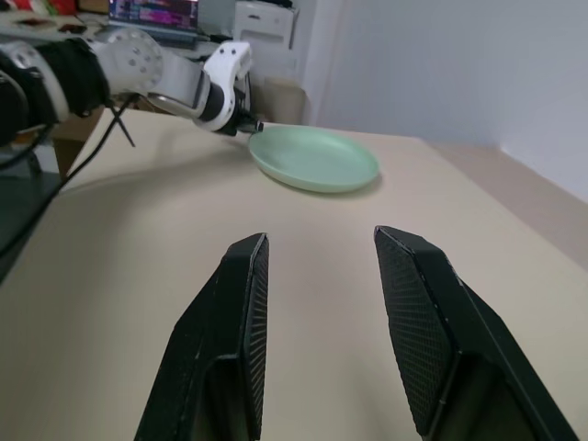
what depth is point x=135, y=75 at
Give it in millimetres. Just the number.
353
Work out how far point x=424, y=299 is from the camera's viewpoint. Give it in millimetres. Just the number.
66
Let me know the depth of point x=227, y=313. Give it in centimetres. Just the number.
6.4
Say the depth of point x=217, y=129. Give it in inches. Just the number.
18.2
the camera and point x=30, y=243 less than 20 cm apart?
nope
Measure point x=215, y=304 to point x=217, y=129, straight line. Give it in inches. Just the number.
16.7
